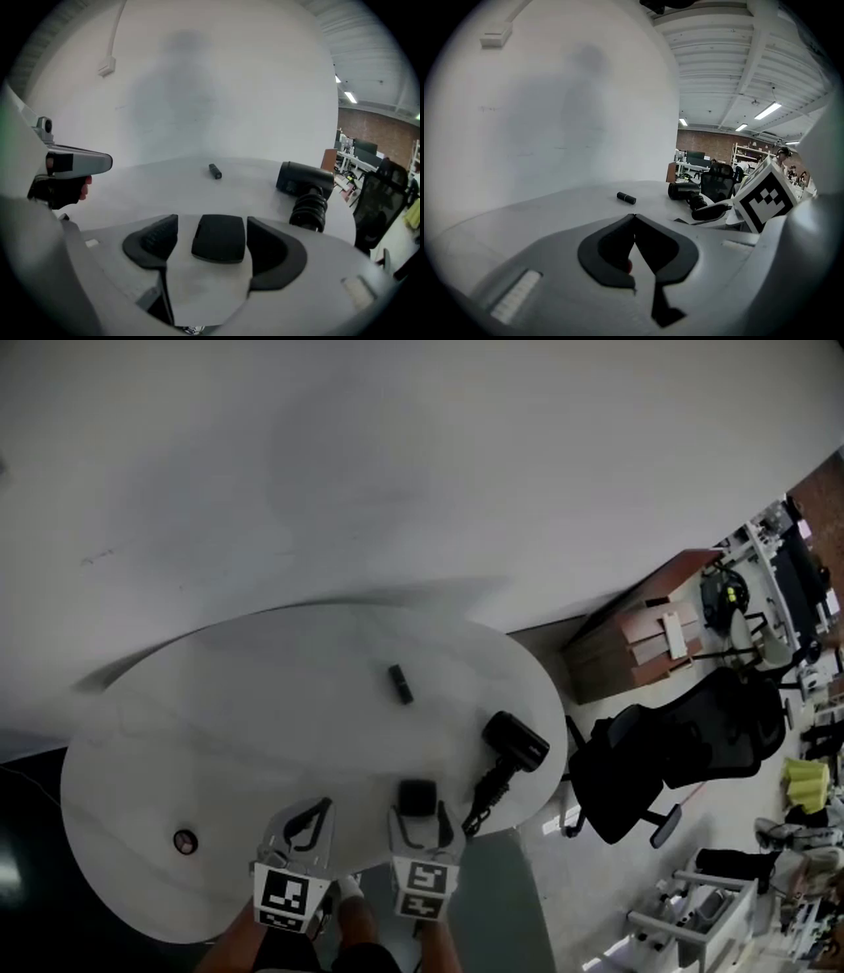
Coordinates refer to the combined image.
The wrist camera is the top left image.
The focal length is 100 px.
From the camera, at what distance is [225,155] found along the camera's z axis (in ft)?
1.695

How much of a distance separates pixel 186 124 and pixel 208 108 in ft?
0.423

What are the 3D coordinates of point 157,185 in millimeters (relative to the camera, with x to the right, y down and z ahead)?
(-167, 54, 282)

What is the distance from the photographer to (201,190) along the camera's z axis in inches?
9.76

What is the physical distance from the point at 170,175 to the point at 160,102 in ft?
1.103

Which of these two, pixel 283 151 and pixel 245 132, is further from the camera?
pixel 283 151

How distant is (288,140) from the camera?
1.797 ft

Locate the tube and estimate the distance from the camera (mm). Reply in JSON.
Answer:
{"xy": [214, 170], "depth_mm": 296}

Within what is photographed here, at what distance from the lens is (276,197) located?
0.636 ft

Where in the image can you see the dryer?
(309, 184)

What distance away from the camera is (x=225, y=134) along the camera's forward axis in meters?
0.477

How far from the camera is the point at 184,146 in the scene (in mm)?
468

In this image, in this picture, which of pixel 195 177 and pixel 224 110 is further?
pixel 224 110

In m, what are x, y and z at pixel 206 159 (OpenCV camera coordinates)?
(-0.018, -0.039, 0.458)

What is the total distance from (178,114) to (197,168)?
0.272 m

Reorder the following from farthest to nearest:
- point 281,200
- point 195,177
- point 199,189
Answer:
point 195,177, point 199,189, point 281,200

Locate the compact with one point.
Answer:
[220,238]

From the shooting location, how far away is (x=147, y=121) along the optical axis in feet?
1.289

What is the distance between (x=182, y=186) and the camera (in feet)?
0.890

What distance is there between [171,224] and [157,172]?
0.345 metres
